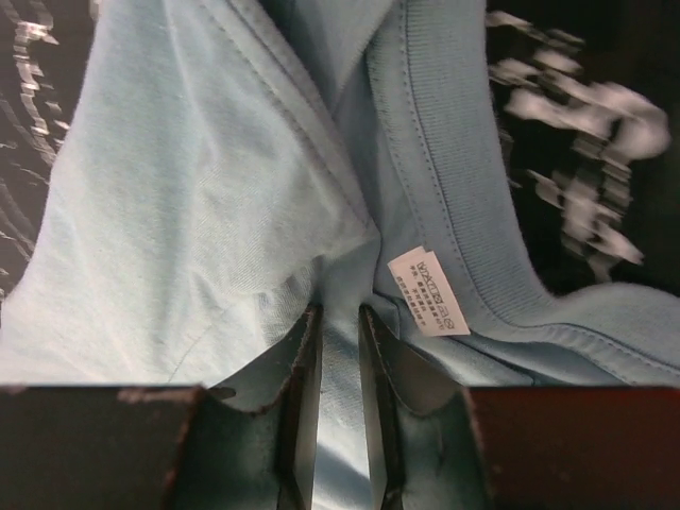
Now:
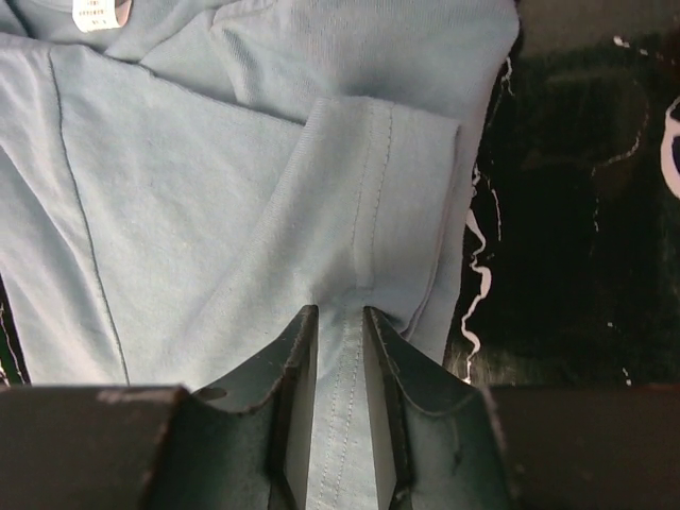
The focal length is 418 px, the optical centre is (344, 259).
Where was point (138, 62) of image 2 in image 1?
out of view
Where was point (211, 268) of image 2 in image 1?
out of view
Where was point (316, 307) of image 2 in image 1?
moved
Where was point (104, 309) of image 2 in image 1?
out of view
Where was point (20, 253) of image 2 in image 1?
out of view
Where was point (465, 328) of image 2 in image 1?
out of view
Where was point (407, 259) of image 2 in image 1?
out of view
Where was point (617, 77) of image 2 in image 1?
out of view
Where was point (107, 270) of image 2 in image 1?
out of view
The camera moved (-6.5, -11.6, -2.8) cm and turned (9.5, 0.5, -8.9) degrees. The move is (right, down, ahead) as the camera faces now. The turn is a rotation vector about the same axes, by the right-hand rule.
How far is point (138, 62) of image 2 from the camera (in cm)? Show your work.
Same point in image 1: out of view, so can't triangulate
Estimated depth ≈ 18.2 cm
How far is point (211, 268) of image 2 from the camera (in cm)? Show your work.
Same point in image 1: out of view, so can't triangulate
Estimated depth ≈ 18.6 cm
